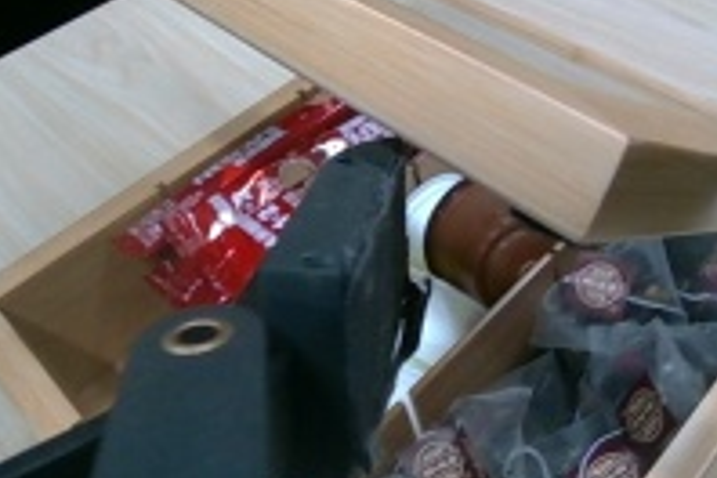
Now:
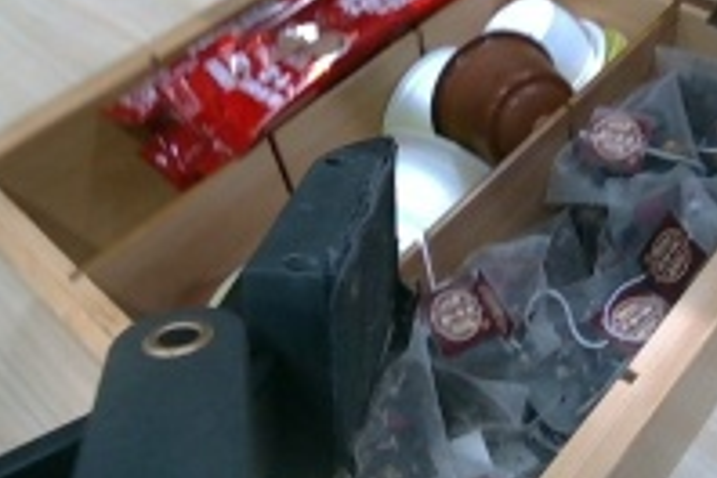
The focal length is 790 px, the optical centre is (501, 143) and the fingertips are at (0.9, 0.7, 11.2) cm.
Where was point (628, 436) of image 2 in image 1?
out of view
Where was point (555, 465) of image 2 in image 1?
out of view
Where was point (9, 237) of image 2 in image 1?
[18, 381]
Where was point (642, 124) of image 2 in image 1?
[624, 273]
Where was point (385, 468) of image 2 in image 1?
out of view
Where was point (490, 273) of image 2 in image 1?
[470, 425]
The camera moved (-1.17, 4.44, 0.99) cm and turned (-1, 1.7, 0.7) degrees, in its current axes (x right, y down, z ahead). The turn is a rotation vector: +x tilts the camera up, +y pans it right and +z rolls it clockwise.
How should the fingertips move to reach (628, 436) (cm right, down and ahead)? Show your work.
Match in image 1: out of view, so can't triangulate
Depth ≈ 18.0 cm
Right of the camera = (x - centre x) × depth / focal length = (628 - 501) × 18.0 / 790 = 2.9 cm
Down from the camera = (y - centre y) × depth / focal length = (436 - 143) × 18.0 / 790 = 6.7 cm
Offset = (right, down, depth) - fingertips = (2.9, 6.7, 18.0) - (0.9, 0.7, 11.2) = (2.0, 6.0, 6.8) cm
Between the fingers? no
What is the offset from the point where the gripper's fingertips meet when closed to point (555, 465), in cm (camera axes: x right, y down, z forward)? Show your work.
Match in image 1: out of view, so can't triangulate
Depth ≈ 17.6 cm
Right of the camera = (x - centre x) × depth / focal length = (555 - 501) × 17.6 / 790 = 1.2 cm
Down from the camera = (y - centre y) × depth / focal length = (465 - 143) × 17.6 / 790 = 7.2 cm
Offset = (right, down, depth) - fingertips = (1.2, 7.2, 17.6) - (0.9, 0.7, 11.2) = (0.3, 6.5, 6.4) cm
Between the fingers? no
